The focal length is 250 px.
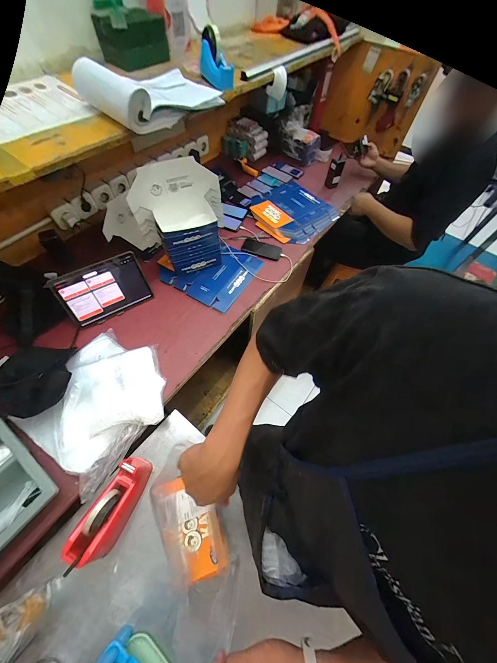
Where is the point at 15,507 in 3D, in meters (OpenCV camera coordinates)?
(-0.533, 0.403, 0.562)

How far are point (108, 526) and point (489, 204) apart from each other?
9.613ft

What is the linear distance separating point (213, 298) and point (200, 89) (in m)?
0.688

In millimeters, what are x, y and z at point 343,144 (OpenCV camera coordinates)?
(553, -1083, 1428)

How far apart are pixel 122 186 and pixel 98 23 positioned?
46.1 centimetres

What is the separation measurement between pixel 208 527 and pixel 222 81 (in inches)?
50.05

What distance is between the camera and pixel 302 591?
14.43 inches

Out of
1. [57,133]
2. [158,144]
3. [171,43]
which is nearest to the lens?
[57,133]

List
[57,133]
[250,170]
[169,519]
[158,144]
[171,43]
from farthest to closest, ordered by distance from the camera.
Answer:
1. [250,170]
2. [158,144]
3. [171,43]
4. [57,133]
5. [169,519]

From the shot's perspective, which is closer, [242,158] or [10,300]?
[10,300]

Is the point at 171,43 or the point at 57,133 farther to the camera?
the point at 171,43

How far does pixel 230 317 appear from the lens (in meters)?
0.858

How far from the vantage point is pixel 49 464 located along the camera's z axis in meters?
0.603

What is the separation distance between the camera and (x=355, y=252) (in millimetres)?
1358

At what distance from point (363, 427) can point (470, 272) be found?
2.317m

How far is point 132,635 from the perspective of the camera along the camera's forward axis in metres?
0.496

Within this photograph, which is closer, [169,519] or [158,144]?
[169,519]

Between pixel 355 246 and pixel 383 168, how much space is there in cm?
52.8

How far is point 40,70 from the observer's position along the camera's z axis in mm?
747

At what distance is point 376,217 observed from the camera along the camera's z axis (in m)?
1.092

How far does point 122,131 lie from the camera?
2.038ft

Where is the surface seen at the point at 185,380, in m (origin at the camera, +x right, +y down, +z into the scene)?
(-0.192, 0.151, 0.749)

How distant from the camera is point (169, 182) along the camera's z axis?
776 millimetres
